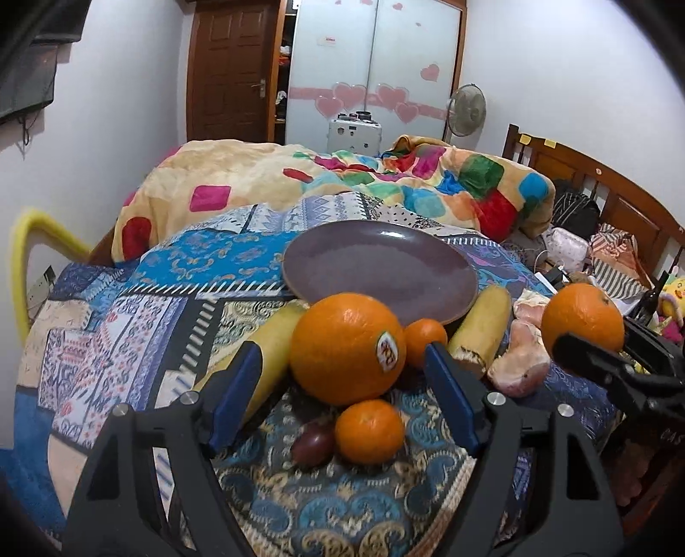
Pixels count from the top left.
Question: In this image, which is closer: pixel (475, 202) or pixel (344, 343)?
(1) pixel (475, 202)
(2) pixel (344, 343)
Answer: (2)

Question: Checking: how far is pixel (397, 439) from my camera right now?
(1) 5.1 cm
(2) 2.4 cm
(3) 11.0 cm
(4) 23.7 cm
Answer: (3)

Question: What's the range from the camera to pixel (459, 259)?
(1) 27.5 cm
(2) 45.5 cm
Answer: (1)

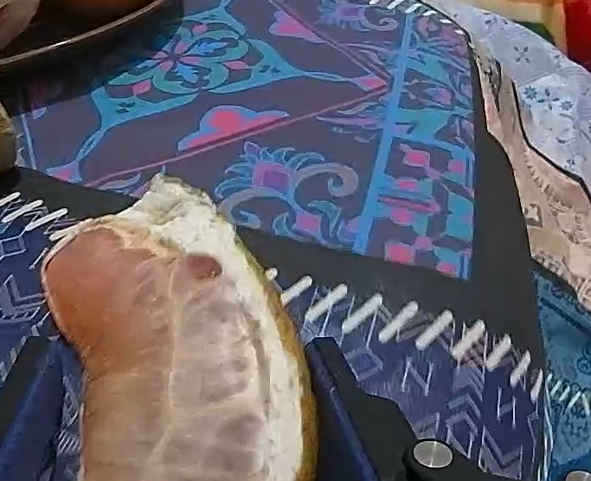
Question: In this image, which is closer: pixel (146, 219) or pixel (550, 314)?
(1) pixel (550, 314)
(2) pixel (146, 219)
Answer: (2)

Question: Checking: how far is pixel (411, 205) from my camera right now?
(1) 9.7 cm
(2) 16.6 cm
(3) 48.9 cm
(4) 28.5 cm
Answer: (2)

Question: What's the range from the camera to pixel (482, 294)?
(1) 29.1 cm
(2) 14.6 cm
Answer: (2)

